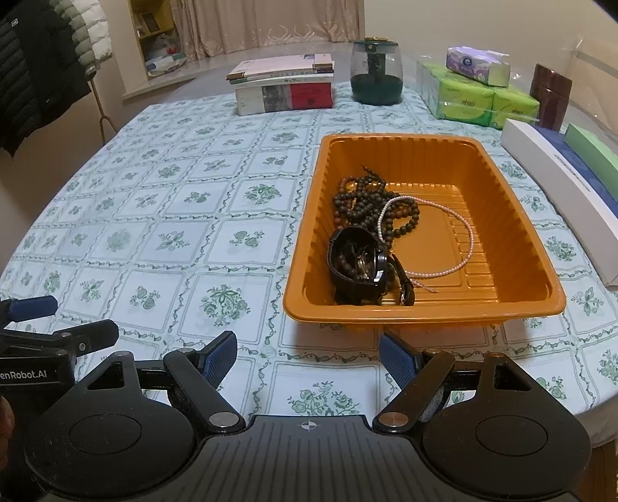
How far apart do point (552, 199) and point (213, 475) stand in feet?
1.604

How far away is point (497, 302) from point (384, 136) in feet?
0.766

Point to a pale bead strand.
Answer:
(464,247)

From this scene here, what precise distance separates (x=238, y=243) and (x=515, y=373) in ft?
0.931

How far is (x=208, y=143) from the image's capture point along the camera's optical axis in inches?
19.42

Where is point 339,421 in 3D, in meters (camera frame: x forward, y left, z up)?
(0.056, -0.007, -0.033)

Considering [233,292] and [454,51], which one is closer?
[233,292]

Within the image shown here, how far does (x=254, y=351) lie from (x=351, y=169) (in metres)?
0.246

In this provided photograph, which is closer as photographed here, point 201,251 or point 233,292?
point 233,292

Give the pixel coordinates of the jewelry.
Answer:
(369, 232)

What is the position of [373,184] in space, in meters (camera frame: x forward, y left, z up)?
(0.338, -0.080, 0.101)

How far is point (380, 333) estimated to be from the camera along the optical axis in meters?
0.226

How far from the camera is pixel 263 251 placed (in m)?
0.295

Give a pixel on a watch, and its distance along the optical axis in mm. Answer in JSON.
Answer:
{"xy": [357, 263], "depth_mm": 227}

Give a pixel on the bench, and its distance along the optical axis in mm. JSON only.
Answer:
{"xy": [174, 216], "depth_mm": 351}

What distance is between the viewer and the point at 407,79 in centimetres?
68.1

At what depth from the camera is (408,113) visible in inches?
19.77

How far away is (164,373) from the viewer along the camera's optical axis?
8.1 centimetres

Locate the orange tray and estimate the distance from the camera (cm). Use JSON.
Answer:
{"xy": [421, 311], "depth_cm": 16.9}

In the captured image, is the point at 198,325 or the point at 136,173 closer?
the point at 198,325

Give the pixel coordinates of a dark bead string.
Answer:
[367, 201]

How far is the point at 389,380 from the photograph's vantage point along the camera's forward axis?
19.9cm

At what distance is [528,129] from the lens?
0.360 m
